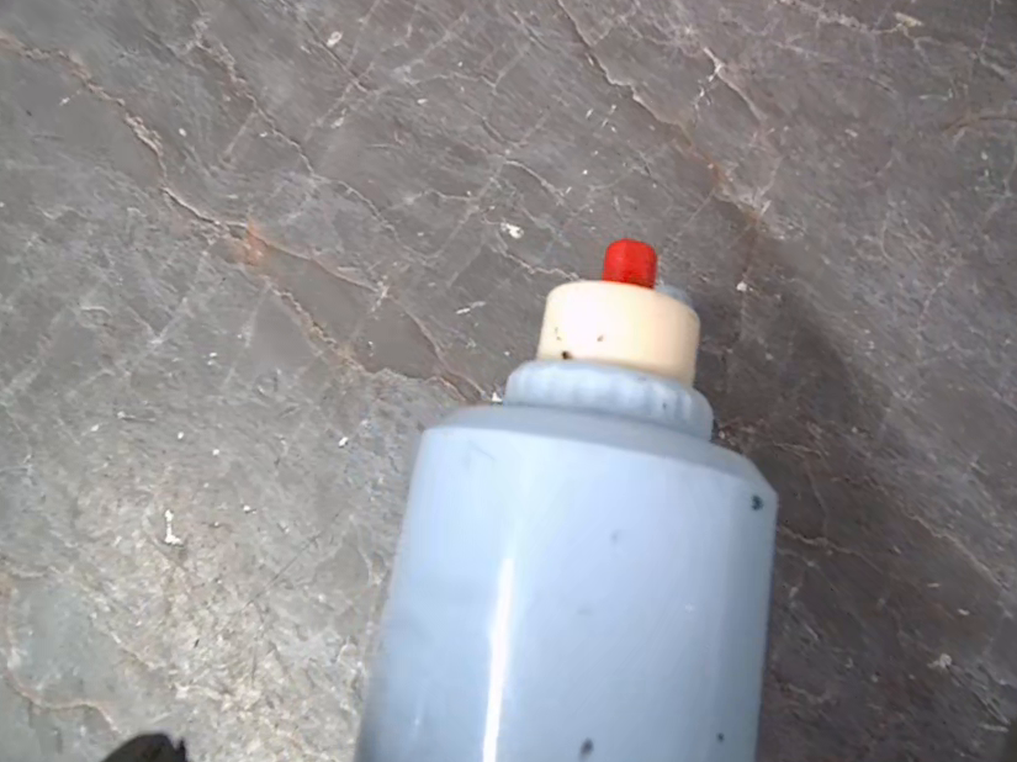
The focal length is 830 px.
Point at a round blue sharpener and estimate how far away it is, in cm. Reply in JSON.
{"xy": [562, 662], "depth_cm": 10.1}
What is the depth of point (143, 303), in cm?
20.7
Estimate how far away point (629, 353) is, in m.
0.123
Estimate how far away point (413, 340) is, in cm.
20.1
